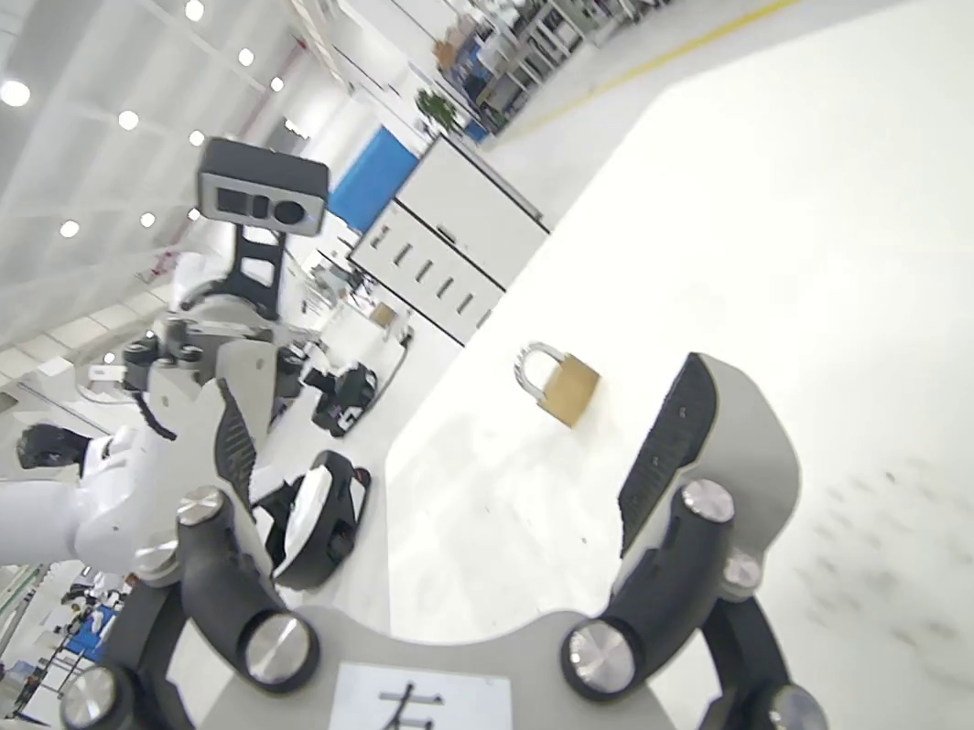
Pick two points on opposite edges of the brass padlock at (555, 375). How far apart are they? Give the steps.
True span: about 4.2 cm
Endpoints: (537, 403), (570, 354)
Span in pixels = sqrt((570 - 537)^2 + (403 - 354)^2) = 59 px
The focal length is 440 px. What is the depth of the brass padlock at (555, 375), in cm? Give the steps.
Depth = focal length * true span / span in pixels = 440 * 4.2 / 59 = 31.3 cm
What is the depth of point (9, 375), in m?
3.865
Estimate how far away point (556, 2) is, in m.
3.934
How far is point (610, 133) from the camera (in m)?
2.675
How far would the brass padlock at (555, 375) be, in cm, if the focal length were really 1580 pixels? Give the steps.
Depth = focal length * true span / span in pixels = 1580 * 4.2 / 59 = 112.5 cm
